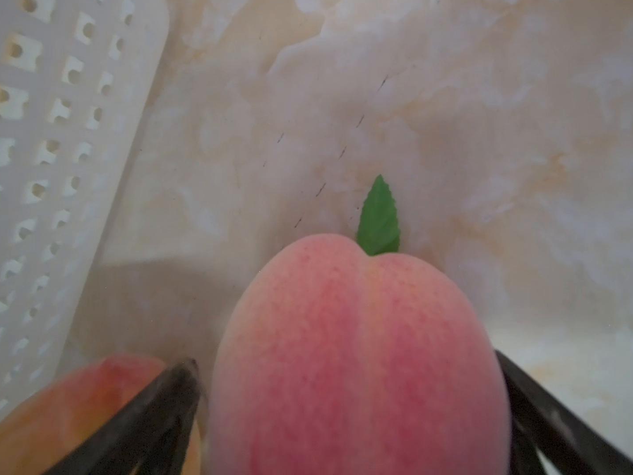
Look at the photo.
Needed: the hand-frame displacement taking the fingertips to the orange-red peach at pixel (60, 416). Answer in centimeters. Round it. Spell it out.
left by eight centimetres / down by zero centimetres / back by one centimetre
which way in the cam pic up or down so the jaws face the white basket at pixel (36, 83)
up
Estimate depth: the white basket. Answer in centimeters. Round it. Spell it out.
seven centimetres
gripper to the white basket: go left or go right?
left
